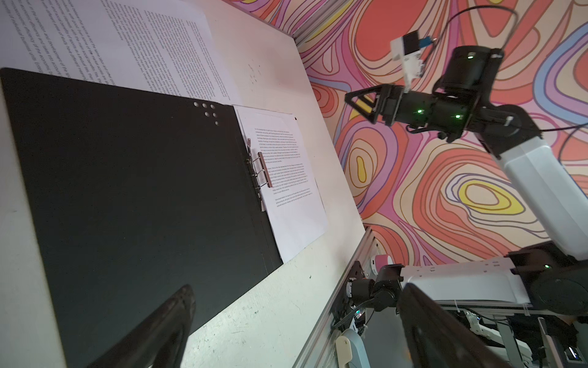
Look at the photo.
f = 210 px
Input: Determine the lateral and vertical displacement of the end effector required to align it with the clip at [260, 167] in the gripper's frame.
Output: Left by 6.7 cm; down by 8.0 cm.
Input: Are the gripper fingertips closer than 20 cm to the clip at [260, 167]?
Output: No.
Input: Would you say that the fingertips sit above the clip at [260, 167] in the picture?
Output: No.
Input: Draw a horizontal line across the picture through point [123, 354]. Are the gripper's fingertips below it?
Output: No.
